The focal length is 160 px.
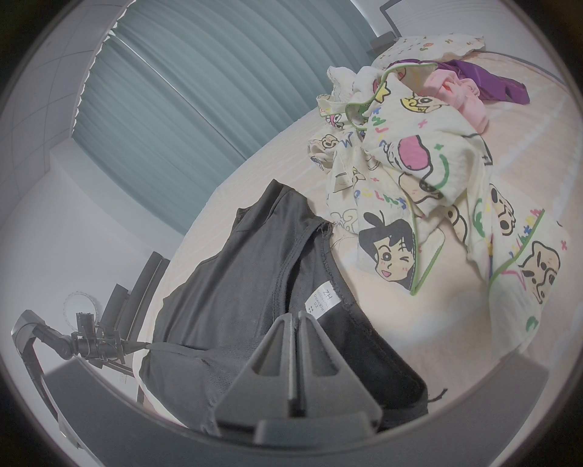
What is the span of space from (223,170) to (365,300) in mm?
1821

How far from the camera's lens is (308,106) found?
115.2 centimetres

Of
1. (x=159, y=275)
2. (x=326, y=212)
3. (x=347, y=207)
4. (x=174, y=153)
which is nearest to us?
(x=347, y=207)

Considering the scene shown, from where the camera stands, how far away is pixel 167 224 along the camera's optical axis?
6.894 feet

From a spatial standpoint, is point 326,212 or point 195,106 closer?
point 326,212

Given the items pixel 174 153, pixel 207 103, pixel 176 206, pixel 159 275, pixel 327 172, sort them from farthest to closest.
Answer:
pixel 176 206
pixel 159 275
pixel 174 153
pixel 207 103
pixel 327 172

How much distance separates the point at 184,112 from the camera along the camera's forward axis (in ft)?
3.596

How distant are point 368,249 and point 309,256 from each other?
0.243ft

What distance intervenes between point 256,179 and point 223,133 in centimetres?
121.0

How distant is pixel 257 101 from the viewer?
110.8 centimetres

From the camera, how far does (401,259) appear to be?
8.4 cm

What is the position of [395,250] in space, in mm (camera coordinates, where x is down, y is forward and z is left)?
(10, 86, -64)

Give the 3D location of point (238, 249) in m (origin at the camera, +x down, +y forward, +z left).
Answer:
(0.028, 0.272, 0.093)

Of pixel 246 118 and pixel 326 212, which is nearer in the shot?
pixel 326 212

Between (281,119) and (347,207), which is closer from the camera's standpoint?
(347,207)

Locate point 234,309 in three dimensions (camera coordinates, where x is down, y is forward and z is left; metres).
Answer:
(0.099, 0.186, 0.073)

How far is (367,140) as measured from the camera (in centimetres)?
11.9

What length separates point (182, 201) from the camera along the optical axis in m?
1.846

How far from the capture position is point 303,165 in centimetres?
34.1

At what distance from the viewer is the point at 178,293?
0.352m

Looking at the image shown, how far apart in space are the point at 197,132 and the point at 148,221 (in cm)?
153.1

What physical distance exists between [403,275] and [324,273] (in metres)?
0.064

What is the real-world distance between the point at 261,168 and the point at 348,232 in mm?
531
